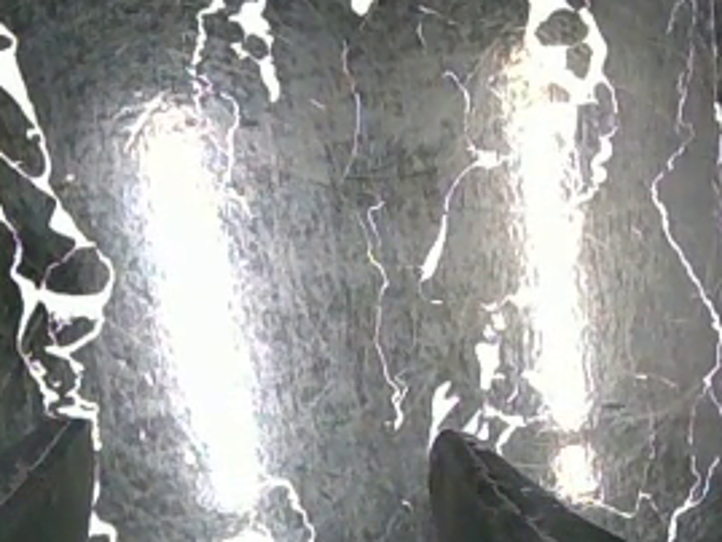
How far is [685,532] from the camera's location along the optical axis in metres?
0.354

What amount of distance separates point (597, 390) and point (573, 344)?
1.8 cm

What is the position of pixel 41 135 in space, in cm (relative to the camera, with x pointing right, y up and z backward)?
(-8.2, 3.5, -26.3)

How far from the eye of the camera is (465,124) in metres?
0.305

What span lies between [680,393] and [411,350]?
0.096m

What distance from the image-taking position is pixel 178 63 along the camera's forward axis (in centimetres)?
27.3

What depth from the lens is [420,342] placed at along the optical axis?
0.309 metres

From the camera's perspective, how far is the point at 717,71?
332 millimetres

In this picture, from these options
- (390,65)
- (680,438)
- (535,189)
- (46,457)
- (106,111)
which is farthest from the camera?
(680,438)

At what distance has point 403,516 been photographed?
1.034 feet

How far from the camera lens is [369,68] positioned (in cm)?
29.2

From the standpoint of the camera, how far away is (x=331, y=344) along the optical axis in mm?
299

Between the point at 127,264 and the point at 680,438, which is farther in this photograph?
the point at 680,438

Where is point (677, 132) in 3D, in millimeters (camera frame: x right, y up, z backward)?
(96, 42, -330)

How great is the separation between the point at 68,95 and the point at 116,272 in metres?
0.047

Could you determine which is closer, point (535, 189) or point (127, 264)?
point (127, 264)

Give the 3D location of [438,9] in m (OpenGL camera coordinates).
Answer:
(0.021, 0.073, -0.297)

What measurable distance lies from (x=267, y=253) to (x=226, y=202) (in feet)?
0.060

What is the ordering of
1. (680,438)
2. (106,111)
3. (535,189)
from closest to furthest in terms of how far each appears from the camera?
(106,111), (535,189), (680,438)

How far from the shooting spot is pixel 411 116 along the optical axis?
29.8 cm

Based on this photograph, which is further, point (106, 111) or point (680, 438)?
point (680, 438)

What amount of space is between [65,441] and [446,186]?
0.193 metres

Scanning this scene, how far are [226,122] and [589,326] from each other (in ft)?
0.426
